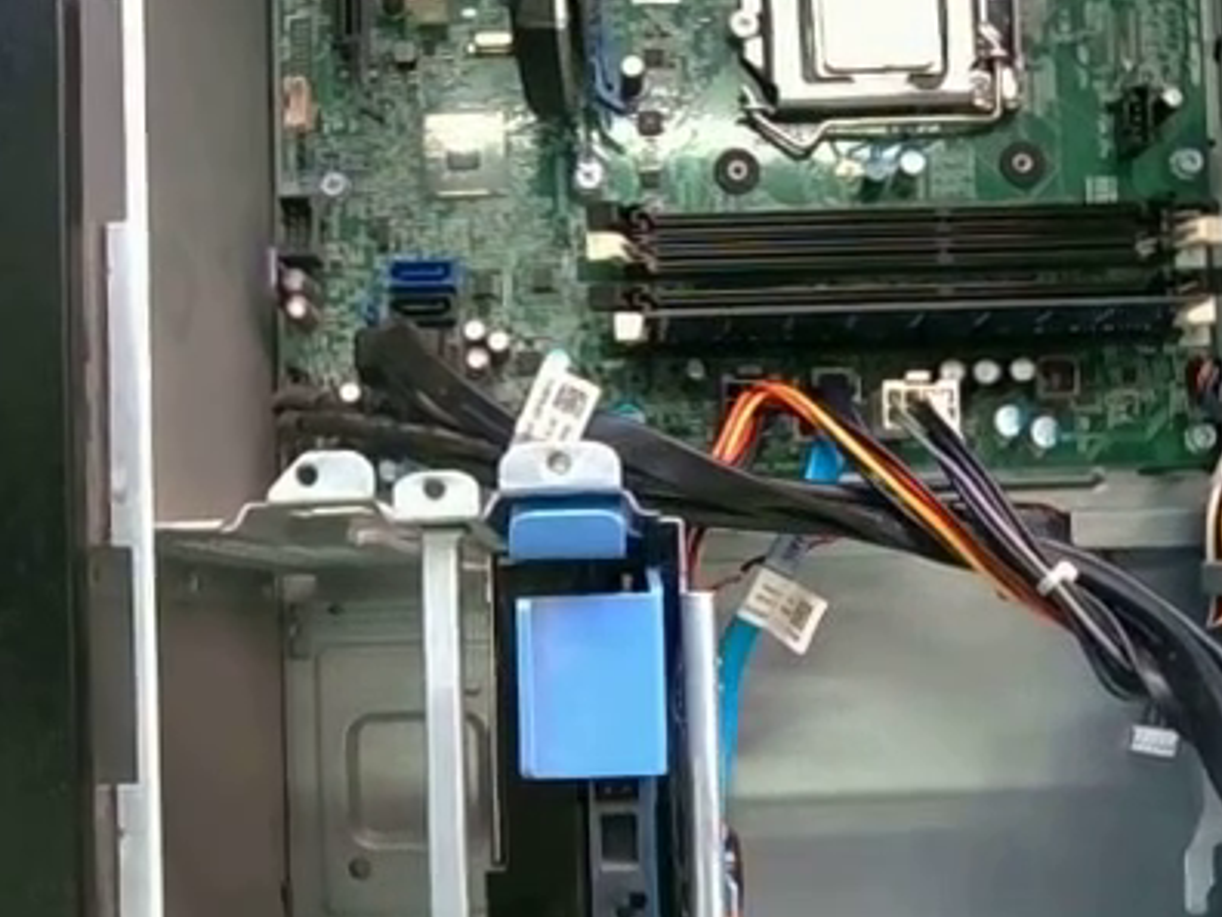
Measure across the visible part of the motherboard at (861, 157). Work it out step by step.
Actual size ≈ 24.4 cm
Edges: (279, 157), (1208, 157)
Apparent size = 1208 - 279 = 929 px
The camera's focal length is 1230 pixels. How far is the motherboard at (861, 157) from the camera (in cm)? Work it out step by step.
Distance = focal length × actual size / apparent size = 1230 × 24.4 / 929 = 32.3 cm
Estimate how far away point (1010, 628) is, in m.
0.335
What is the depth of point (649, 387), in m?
0.317
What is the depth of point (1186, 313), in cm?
29.9
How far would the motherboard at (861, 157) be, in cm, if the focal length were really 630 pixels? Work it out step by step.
Distance = focal length × actual size / apparent size = 630 × 24.4 / 929 = 16.5 cm
